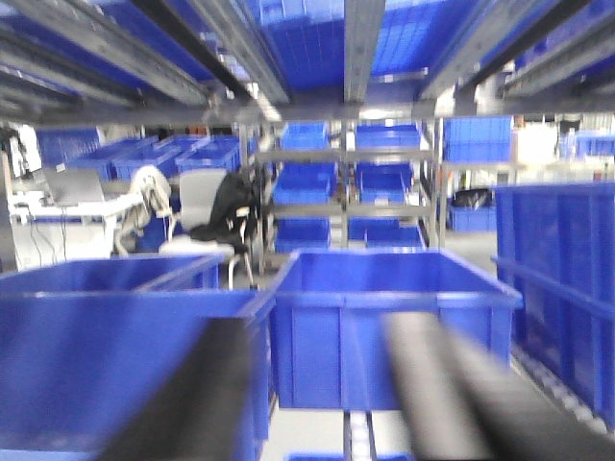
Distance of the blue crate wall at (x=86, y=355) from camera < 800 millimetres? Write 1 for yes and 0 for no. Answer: 1
